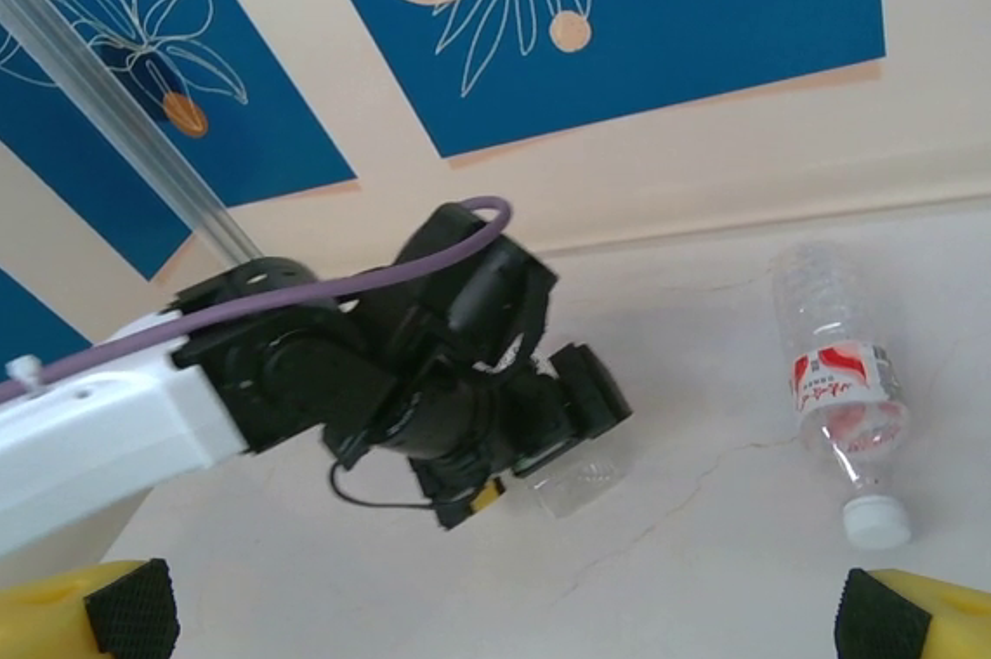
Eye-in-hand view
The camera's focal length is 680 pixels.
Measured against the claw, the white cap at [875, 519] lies right.
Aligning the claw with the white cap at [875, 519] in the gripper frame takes 203 millimetres to the right and 174 millimetres down.
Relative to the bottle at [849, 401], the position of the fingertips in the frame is lower.
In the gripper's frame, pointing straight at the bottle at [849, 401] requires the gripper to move down.
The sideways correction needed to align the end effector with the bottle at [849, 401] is 204 millimetres to the right.
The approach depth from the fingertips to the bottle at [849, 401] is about 278 millimetres.
